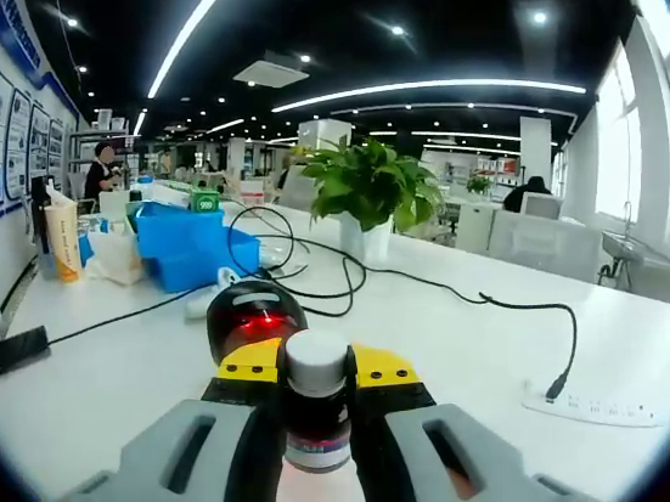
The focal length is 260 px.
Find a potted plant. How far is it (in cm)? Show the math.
Pixel: (375, 187)
Edges: (330, 150), (404, 230)
Size in the image = sqrt((404 - 330)^2 + (230 - 150)^2) = 109 px
Physical size: about 26.1 cm
Distance from the camera = focal length * physical size / size in the image = 260 * 26.1 / 109 = 62.3 cm
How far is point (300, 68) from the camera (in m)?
3.579
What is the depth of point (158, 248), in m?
0.381
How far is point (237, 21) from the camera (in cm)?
231.1
